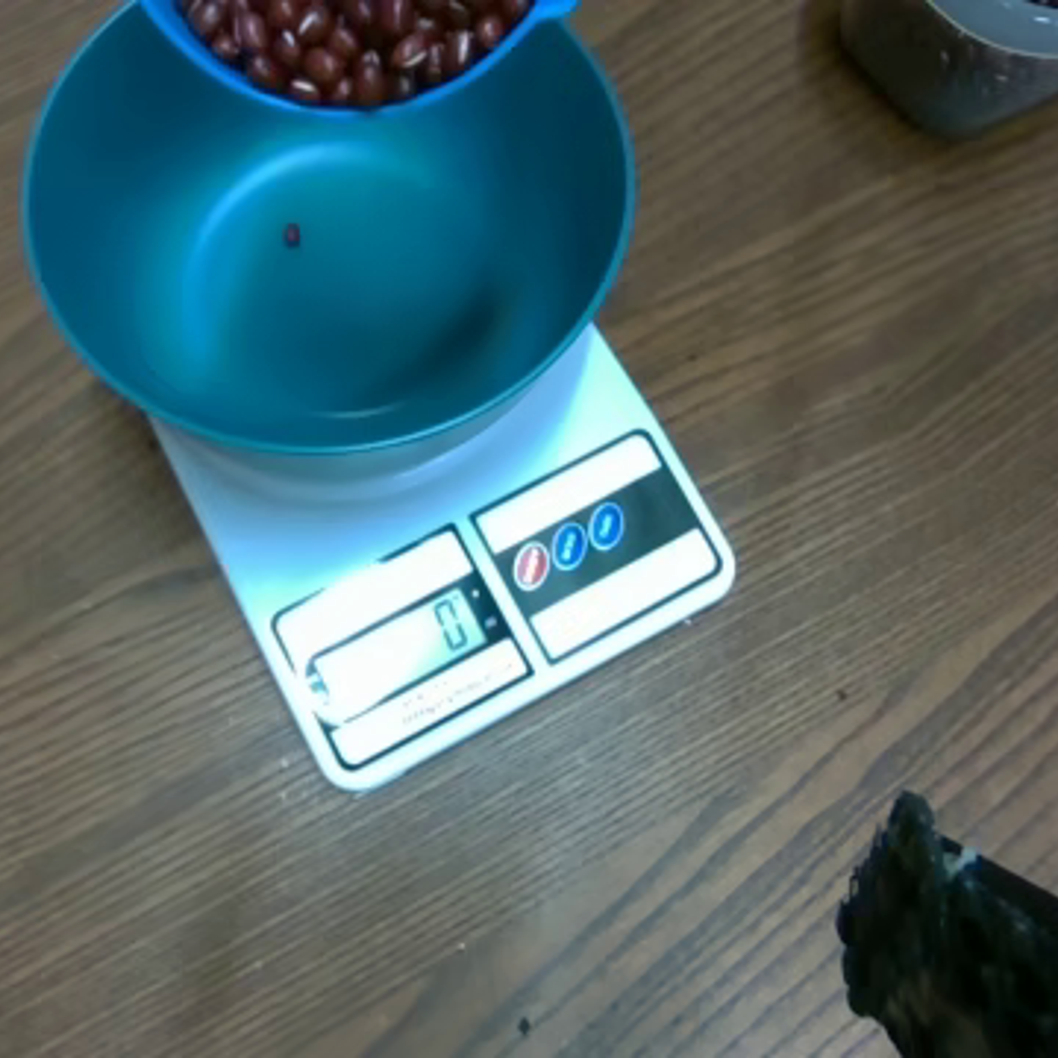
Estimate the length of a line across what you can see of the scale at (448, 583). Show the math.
Physical size ≈ 15.3 cm
Edge pixels: (246, 616), (651, 414)
Size in pixels = √((651 − 246)² + (616 − 414)²) = 453 px
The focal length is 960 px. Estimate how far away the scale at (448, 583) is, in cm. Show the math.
Depth = focal length × physical size / size in pixels = 960 × 15.3 / 453 = 32.4 cm
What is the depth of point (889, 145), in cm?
38.5
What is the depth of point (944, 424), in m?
0.349
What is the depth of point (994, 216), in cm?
37.5
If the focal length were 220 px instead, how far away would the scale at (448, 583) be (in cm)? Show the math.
Depth = focal length × physical size / size in pixels = 220 × 15.3 / 453 = 7.4 cm
